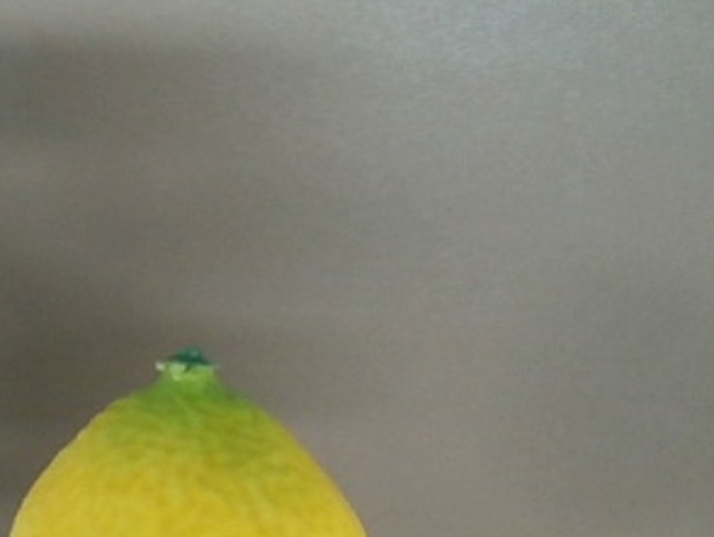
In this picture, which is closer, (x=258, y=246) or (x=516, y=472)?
(x=258, y=246)

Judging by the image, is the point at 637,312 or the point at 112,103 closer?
the point at 112,103

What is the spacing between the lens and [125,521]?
124mm

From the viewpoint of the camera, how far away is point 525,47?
0.974 ft

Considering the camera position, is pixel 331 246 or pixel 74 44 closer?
pixel 74 44

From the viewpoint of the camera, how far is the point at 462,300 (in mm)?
314

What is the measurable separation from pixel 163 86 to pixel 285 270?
70 millimetres

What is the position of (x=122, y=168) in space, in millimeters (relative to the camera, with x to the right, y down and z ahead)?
(-74, -32, 293)

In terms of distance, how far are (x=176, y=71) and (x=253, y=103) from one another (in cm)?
2.6

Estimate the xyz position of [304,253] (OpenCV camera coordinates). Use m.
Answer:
(-0.017, -0.005, 0.305)

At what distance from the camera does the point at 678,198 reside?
313mm

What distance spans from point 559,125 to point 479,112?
0.026 meters

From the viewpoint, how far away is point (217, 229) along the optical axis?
30.1 centimetres

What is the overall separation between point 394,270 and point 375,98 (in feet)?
0.183

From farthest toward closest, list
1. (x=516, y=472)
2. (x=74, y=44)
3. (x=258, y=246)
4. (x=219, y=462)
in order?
(x=516, y=472) > (x=258, y=246) > (x=74, y=44) > (x=219, y=462)

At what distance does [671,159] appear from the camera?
0.310 m

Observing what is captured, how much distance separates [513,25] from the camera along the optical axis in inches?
11.61

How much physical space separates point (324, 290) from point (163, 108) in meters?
0.078

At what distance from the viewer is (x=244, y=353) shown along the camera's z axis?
0.311 metres

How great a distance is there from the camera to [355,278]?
30.9 centimetres

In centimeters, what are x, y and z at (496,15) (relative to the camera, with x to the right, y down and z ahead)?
(4.2, -7.7, 29.4)

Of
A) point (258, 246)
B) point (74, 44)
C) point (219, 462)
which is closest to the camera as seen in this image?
point (219, 462)

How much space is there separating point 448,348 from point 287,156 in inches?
3.28
